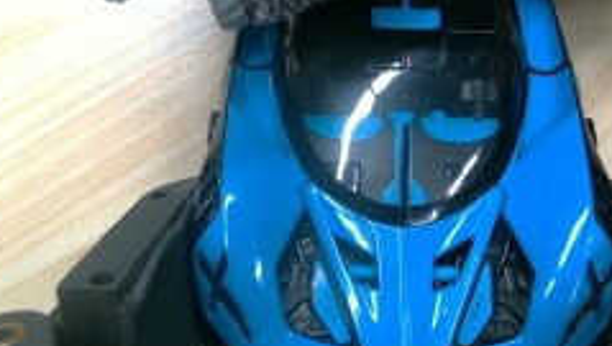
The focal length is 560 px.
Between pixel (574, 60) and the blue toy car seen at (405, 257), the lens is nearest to the blue toy car seen at (405, 257).
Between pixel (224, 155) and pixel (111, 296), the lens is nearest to pixel (111, 296).
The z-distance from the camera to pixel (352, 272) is 74 millimeters.
